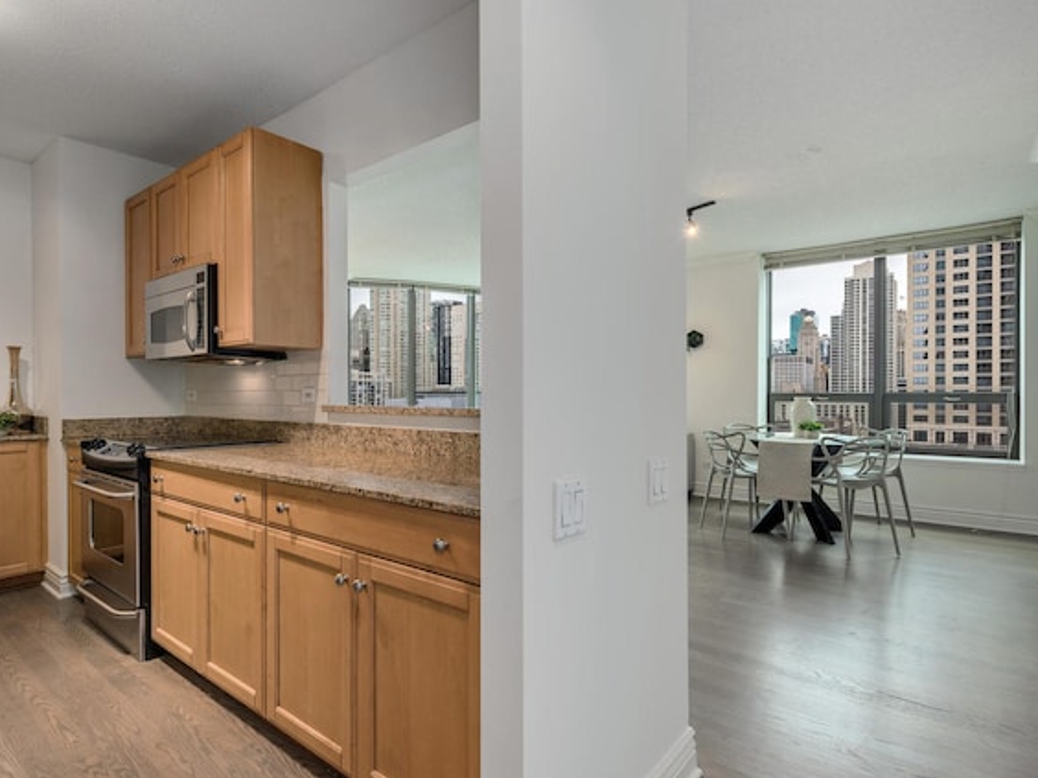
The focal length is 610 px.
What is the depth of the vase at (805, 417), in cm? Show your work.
Edge pixels: (802, 396), (804, 437)
Actual span ≈ 35.2 cm
Apparent span = sqrt((804 - 802)^2 + (437 - 396)^2) = 41 px
Distance = focal length * actual span / apparent span = 610 * 35.2 / 41 = 523.7 cm
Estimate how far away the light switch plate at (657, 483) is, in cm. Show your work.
Edge pixels: (658, 458), (657, 503)
Actual span ≈ 12.6 cm
Apparent span = sqrt((658 - 657)^2 + (503 - 458)^2) = 45 px
Distance = focal length * actual span / apparent span = 610 * 12.6 / 45 = 170.8 cm
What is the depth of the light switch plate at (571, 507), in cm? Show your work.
Edge pixels: (569, 480), (569, 538)
Actual span ≈ 12.5 cm
Apparent span = 538 - 480 = 58 px
Distance = focal length * actual span / apparent span = 610 * 12.5 / 58 = 131.5 cm
